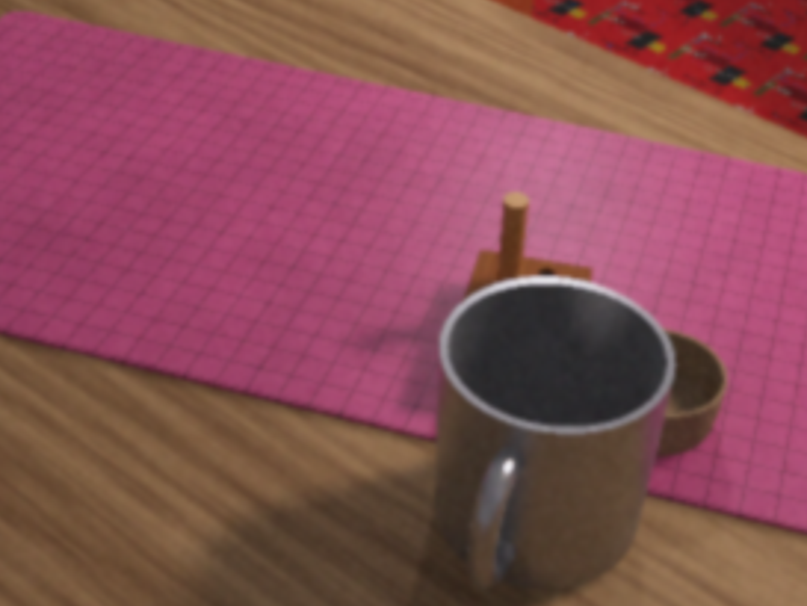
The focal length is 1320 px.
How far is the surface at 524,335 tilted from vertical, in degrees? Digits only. 0
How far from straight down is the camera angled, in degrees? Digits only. 51
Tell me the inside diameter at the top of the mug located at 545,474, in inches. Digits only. 3.1
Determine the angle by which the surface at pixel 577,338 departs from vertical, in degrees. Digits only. 0
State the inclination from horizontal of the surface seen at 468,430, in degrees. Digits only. 90
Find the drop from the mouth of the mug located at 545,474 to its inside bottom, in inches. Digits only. 3.1
